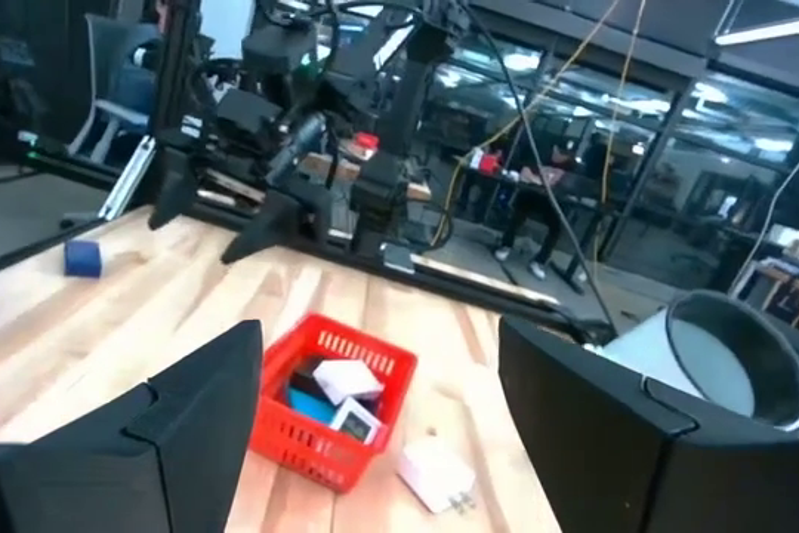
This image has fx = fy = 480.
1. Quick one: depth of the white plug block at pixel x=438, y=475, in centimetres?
35.2
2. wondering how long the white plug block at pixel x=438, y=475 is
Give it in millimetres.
66
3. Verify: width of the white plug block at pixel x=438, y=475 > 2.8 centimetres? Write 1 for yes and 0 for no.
1
